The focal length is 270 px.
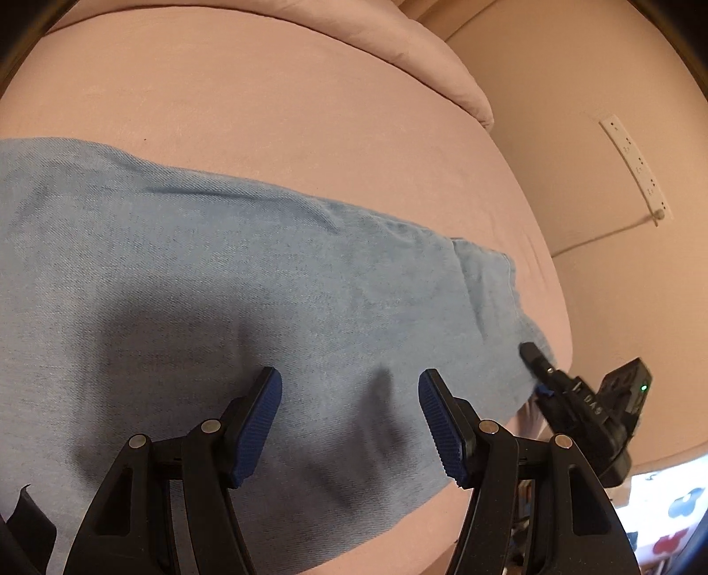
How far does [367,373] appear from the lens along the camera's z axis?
13.1 centimetres

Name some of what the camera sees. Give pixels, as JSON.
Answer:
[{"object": "white power strip", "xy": [633, 164]}]

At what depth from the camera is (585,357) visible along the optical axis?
2.246 ft

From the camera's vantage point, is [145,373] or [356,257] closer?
[145,373]

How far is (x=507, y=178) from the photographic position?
445 mm

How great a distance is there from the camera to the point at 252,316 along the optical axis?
4.35 inches

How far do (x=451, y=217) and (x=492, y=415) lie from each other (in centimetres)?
17.5

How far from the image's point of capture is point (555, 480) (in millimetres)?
44

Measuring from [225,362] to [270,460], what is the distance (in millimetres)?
45

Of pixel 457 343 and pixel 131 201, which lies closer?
pixel 131 201

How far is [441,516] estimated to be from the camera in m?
0.137

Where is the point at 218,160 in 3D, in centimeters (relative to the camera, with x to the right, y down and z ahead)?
(-7.3, -7.7, 12.1)

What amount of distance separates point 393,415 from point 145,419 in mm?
115

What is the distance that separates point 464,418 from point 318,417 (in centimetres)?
6.4

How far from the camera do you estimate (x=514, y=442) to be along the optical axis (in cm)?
6.2

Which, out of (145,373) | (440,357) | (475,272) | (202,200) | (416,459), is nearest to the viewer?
(145,373)

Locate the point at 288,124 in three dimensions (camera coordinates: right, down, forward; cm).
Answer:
(-4.5, -12.4, 15.9)

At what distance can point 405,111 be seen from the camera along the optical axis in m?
0.277
